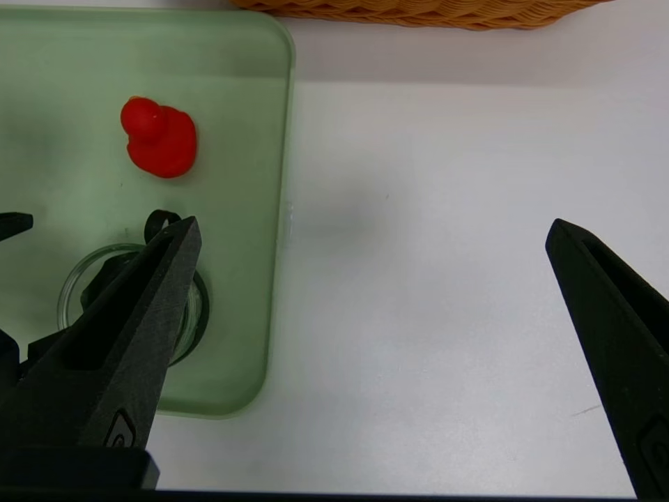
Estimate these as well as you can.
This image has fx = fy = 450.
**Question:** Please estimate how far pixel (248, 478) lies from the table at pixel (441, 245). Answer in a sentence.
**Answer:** The Euclidean distance from pixel (248, 478) to the table at pixel (441, 245) measures 194 mm.

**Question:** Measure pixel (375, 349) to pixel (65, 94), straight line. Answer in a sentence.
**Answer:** Pixel (375, 349) and pixel (65, 94) are 282 mm apart.

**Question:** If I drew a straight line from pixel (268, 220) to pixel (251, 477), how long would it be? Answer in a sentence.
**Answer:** Measured in 3D, the distance from pixel (268, 220) to pixel (251, 477) is 166 mm.

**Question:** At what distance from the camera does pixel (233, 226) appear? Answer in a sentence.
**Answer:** The z-distance from the camera to pixel (233, 226) is 303 mm.

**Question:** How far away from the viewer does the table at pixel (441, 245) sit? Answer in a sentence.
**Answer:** From the lens, the table at pixel (441, 245) is about 296 mm away.

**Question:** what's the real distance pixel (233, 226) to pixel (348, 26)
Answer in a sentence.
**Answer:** In the real scene, pixel (233, 226) and pixel (348, 26) are separated by 162 mm, point to point.

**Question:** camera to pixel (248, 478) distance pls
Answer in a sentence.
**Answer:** The distance between the lens and pixel (248, 478) is 285 mm.

